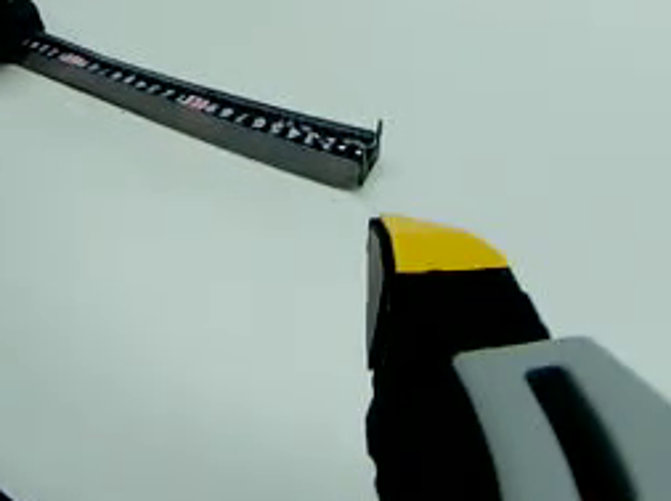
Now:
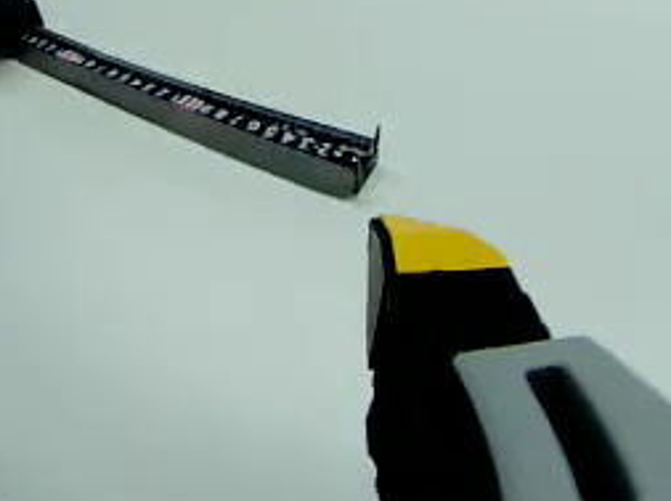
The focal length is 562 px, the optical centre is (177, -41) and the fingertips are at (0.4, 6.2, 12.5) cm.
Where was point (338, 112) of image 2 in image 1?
[338, 109]
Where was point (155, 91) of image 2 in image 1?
[159, 92]
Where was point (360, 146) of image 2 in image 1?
[363, 140]
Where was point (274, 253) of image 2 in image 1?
[282, 245]
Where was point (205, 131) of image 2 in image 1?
[210, 129]
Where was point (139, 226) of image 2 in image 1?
[148, 222]
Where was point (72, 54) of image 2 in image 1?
[75, 57]
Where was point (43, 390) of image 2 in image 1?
[45, 391]
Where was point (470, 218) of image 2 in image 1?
[468, 218]
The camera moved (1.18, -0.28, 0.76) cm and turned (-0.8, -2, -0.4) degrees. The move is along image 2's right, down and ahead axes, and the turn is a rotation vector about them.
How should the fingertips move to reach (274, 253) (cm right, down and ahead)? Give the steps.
Same point in image 1: (282, 245)
Lens distortion: large, but it has little effect on this depth
With the camera's turn undone = (282, 245) rotated by (0.8, 2, 0.4) degrees = (300, 238)
Shift in x = 300 - 274 = 26 px
Pixels from centre = 300 - 177 = 123 px
Depth = (focal length * move right - pixels from centre * move ahead) / shift = (562 * 1.18 - 123 * 0.76) / 26 = (663.16 - 93.48) / 26 = 569.68 / 26 = 21.9 cm
Right of the camera ≈ 4.2 cm
Down from the camera ≈ 12.8 cm
From the fingertips = (right, down, depth) - fingertips = (4.2, 12.8, 21.9) - (0.4, 6.2, 12.5) = (3.8, 6.6, 9.4) cm
Between the fingers? no
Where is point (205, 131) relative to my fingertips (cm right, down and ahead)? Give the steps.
Same point in image 1: (210, 129)
Lens distortion: small
With the camera's turn undone = (210, 129) rotated by (0.8, 2, 0.4) degrees = (228, 121)
Shift in x = 228 - 205 = 23 px
Pixels from centre = 228 - 177 = 51 px
Depth = (focal length * move right - pixels from centre * move ahead) / shift = (562 * 1.18 - 51 * 0.76) / 23 = (663.16 - 38.76) / 23 = 624.4 / 23 = 27.1 cm
Right of the camera ≈ 1.4 cm
Down from the camera ≈ 8.6 cm
From the fingertips = (right, down, depth) - fingertips = (1.4, 8.6, 27.1) - (0.4, 6.2, 12.5) = (1.0, 2.4, 14.6) cm
Between the fingers? no
